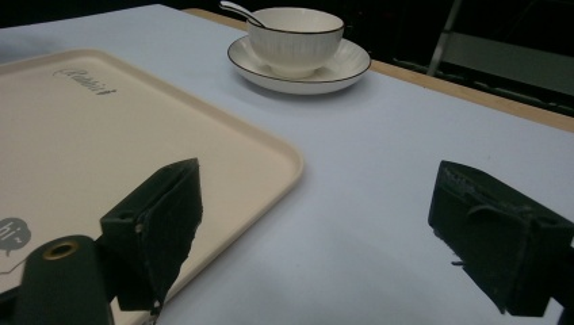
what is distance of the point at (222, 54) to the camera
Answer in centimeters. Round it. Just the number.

44

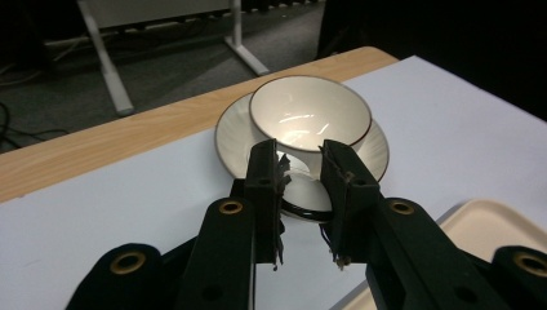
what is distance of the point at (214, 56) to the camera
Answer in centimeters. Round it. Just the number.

174

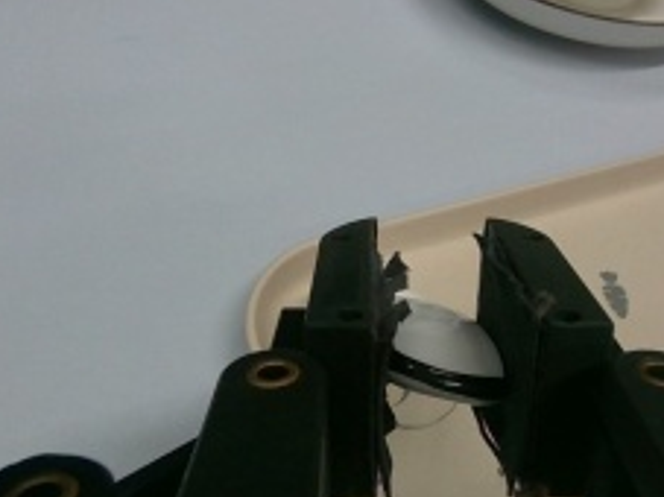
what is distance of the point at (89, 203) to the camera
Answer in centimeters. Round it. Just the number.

24

